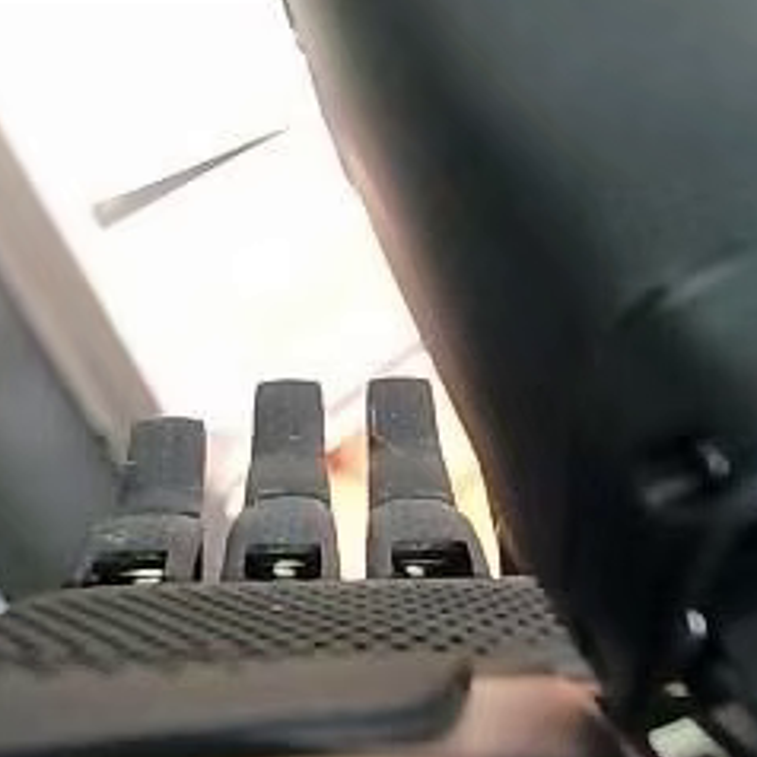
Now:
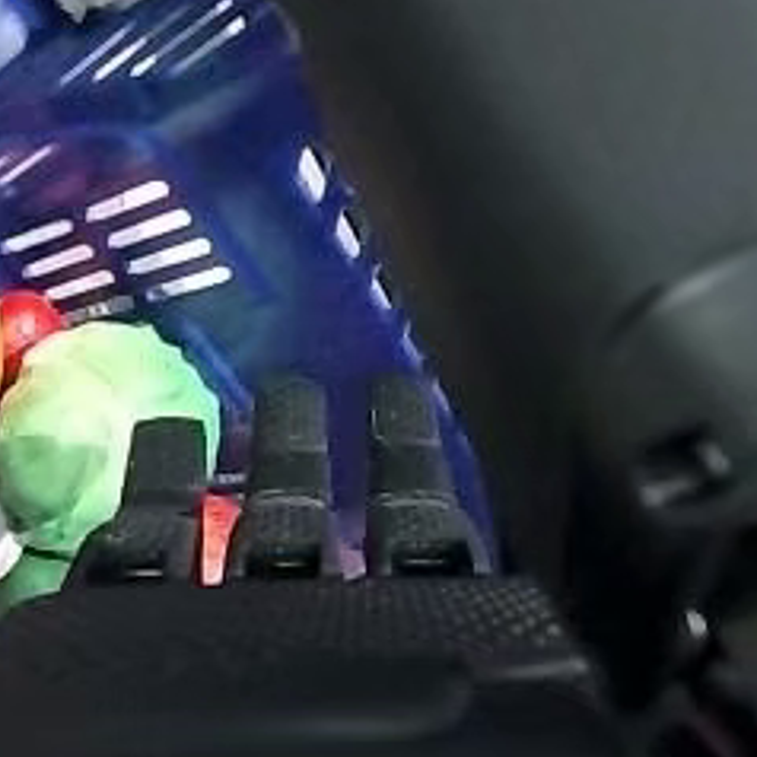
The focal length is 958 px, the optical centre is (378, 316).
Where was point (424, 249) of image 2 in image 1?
on the gripper
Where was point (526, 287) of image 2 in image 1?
on the gripper
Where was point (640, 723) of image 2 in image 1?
on the gripper
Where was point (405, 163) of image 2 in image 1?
on the gripper
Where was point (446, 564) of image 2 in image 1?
on the gripper
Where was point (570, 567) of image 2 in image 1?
on the gripper
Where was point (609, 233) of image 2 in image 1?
on the gripper
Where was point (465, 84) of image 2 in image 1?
on the gripper
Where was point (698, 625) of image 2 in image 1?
on the gripper
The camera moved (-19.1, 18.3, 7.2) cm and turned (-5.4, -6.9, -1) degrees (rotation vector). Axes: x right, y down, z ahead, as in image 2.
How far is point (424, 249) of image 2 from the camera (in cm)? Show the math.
Same point in image 1: it moves with the camera, so can't triangulate
Depth by eye ≈ 6.8 cm
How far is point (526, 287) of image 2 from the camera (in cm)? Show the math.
Same point in image 1: it moves with the camera, so can't triangulate
Depth by eye ≈ 6.0 cm
